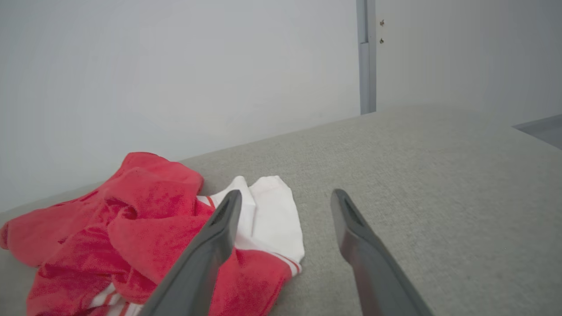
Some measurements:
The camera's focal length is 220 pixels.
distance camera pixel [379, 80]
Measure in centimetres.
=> From the lens, pixel [379, 80] is about 53.4 cm away.
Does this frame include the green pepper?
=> no
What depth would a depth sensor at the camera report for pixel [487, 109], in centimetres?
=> The camera sees pixel [487, 109] at a depth of 61.3 cm.
